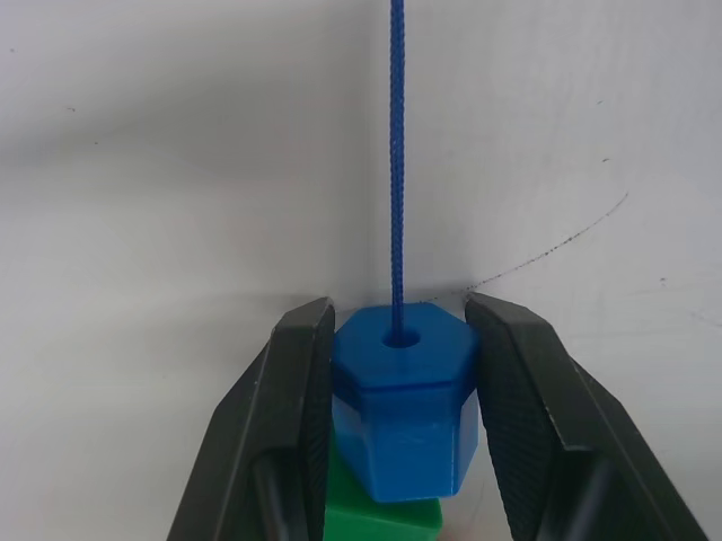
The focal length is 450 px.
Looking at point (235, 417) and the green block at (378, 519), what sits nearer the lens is point (235, 417).
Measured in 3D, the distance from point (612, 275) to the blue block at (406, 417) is six centimetres.
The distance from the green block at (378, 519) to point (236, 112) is nine centimetres.
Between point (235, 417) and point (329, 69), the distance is seven centimetres.
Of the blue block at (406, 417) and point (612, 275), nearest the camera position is the blue block at (406, 417).
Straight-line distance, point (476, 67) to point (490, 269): four centimetres.
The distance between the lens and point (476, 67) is nine centimetres.
